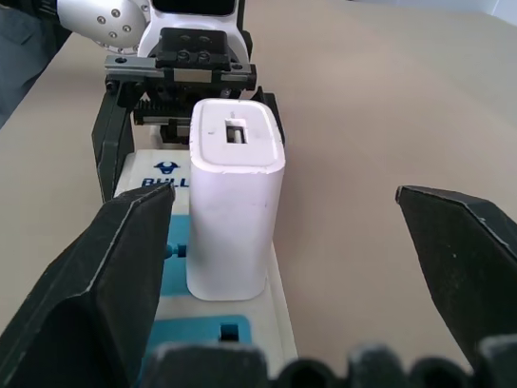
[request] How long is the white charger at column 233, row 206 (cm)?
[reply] 5.8 cm.
